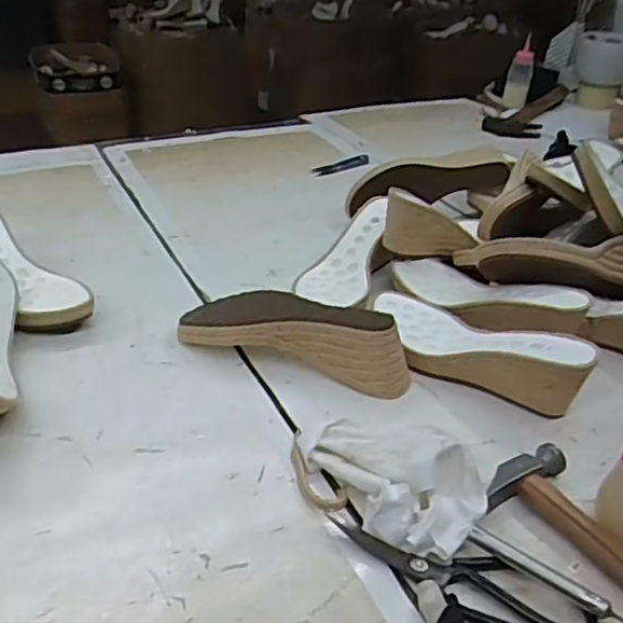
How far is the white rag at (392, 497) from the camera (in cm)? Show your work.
Endpoints: (298, 445), (485, 513)
Actual size ~ 15.8 cm
Size in the image = sqrt((485 - 298)**2 + (513 - 445)**2) = 199 px
Focal length ~ 680 px
Depth = focal length * actual size / size in the image = 680 * 15.8 / 199 = 54.0 cm
